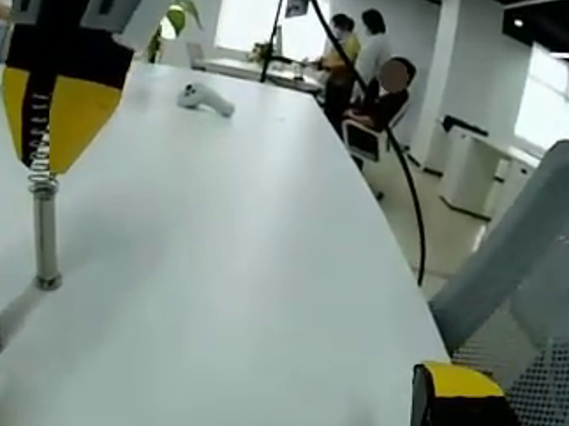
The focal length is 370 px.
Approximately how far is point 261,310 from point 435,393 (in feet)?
0.446

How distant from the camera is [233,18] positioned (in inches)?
184.36

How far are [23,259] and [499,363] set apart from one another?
12.69 inches

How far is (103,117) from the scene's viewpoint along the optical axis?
138mm

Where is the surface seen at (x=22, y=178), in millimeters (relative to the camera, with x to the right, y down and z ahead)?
(-237, -30, 277)

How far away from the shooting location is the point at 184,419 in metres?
0.133

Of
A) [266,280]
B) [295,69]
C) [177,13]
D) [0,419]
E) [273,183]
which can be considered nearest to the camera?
[0,419]

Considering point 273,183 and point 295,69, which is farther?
point 295,69

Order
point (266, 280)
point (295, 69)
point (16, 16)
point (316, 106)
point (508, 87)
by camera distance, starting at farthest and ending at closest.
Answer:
point (508, 87)
point (295, 69)
point (316, 106)
point (266, 280)
point (16, 16)

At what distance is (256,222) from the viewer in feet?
1.060

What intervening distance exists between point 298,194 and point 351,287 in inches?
6.81

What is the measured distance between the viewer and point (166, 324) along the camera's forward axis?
18.1 cm

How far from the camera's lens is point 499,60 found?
409.3 centimetres

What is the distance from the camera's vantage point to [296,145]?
2.130ft

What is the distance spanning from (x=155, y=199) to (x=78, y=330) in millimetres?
171

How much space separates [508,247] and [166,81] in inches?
43.31

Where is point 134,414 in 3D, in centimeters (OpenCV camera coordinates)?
(-5.7, 8.4, 12.7)

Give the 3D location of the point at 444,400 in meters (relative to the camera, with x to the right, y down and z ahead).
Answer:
(0.047, 0.052, 0.088)

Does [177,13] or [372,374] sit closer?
[372,374]

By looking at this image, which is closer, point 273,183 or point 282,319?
point 282,319

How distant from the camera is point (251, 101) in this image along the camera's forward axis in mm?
1050

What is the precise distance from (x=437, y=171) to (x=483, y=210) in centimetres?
117.3

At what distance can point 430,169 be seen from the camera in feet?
14.765
